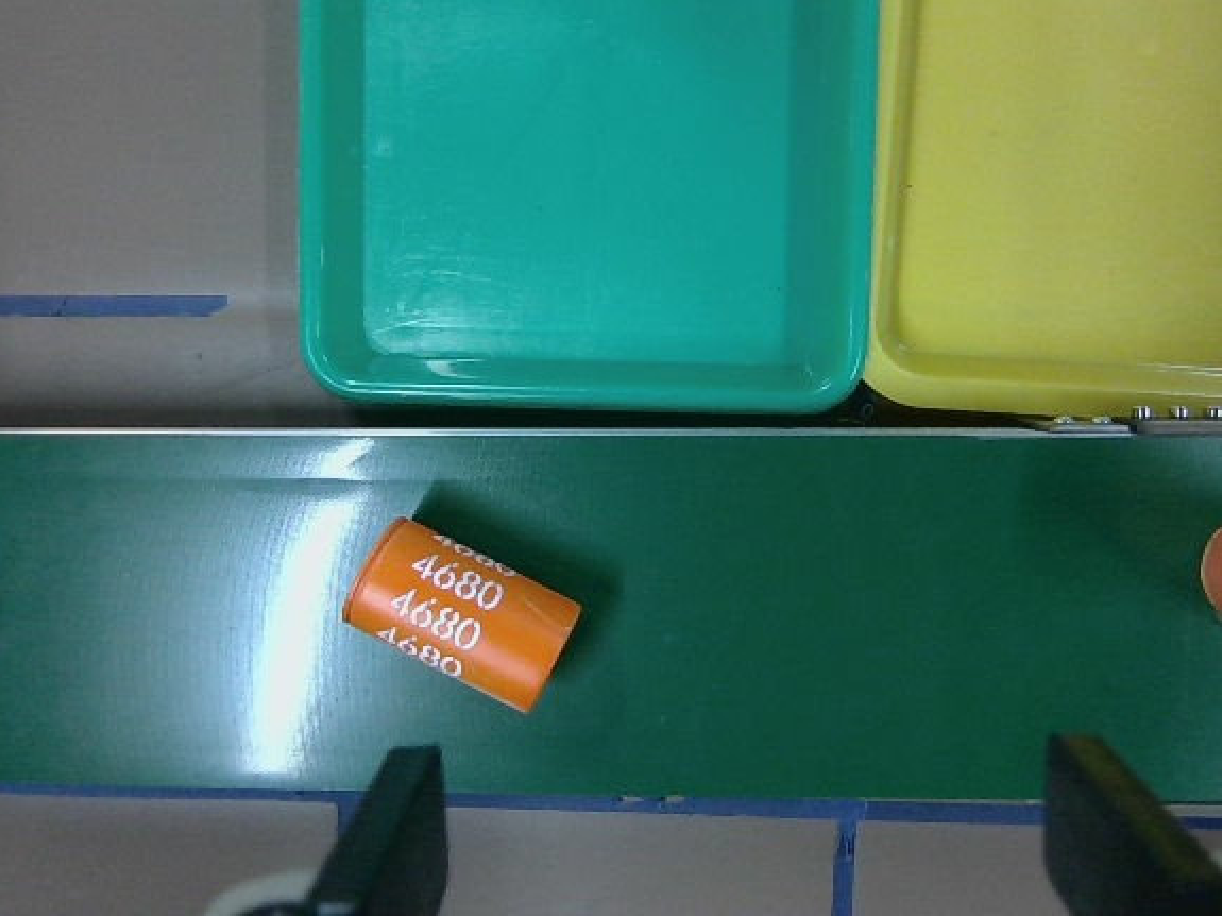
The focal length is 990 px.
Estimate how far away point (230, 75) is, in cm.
45.9
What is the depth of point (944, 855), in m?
0.469
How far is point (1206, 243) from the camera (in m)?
0.446
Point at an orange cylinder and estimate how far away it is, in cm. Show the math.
Pixel: (440, 602)
Edge pixels: (366, 565), (556, 660)
Apparent size = sqrt((556 - 366)**2 + (660 - 565)**2) = 212 px
Physical size ~ 8.1 cm
Depth = focal length * physical size / apparent size = 990 * 8.1 / 212 = 37.8 cm
